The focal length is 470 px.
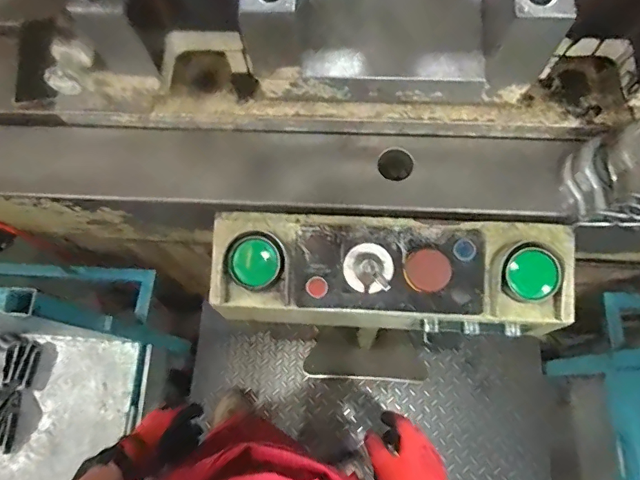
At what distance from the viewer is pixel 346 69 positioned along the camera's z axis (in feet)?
1.873

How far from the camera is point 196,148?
70.1 centimetres

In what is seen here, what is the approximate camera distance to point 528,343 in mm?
1315

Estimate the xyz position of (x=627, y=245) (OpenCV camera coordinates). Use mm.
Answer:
(496, 9, 752)

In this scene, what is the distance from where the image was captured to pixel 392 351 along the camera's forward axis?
132.0 centimetres

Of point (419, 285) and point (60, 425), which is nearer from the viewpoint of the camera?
point (419, 285)

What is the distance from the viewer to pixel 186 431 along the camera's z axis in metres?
0.668

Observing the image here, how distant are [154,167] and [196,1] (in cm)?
24.8

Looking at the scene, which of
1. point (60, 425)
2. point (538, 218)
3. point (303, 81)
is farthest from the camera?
point (60, 425)

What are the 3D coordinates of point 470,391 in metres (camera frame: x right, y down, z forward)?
(0.415, 0.417, 1.283)

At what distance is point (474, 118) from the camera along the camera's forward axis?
64.3cm

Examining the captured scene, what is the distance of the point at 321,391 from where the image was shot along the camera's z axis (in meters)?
1.276

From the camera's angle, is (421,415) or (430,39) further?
(421,415)

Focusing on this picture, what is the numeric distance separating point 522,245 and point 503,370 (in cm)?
80.8

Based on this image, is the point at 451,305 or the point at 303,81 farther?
the point at 451,305

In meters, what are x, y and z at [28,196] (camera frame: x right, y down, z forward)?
(-0.425, -0.064, 0.679)

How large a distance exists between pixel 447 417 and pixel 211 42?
1098 millimetres

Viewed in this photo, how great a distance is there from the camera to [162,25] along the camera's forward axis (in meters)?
0.654

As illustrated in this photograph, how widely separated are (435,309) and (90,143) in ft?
1.840

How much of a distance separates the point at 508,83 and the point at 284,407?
999mm

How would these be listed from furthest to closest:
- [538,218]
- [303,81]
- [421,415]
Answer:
[421,415] → [538,218] → [303,81]

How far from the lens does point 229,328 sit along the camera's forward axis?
4.374 ft

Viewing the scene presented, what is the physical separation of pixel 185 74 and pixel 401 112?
0.317 metres
